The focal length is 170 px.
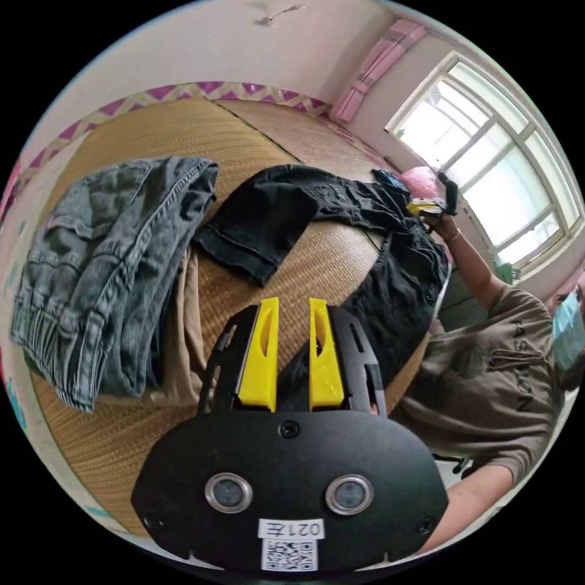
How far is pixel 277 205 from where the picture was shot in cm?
32.2

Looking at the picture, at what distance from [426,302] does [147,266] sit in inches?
27.81

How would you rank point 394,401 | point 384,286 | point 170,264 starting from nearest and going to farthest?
1. point 170,264
2. point 394,401
3. point 384,286

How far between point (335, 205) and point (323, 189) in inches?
2.72

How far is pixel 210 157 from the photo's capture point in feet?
1.277

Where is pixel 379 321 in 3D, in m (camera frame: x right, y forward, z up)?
(0.195, 0.365, -0.055)

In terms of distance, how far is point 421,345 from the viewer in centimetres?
40.0

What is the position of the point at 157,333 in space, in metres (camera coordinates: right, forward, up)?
(-0.169, 0.170, -0.044)

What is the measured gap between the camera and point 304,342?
0.289 m

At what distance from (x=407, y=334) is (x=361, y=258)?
0.236 m

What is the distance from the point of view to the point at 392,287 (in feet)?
1.405

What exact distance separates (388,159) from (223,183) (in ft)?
6.431

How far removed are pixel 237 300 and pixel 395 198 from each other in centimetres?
90.6

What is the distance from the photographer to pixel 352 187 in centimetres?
58.8

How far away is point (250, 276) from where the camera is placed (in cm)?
29.3

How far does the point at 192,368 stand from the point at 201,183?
287mm

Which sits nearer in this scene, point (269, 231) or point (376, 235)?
point (269, 231)

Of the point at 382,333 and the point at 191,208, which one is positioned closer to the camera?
the point at 191,208

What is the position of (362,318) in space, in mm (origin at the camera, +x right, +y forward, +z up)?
(147, 350, -45)

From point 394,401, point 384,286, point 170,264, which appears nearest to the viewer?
point 170,264

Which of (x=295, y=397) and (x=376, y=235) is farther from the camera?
(x=376, y=235)

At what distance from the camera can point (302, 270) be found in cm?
34.6

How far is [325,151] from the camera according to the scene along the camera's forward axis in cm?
72.0
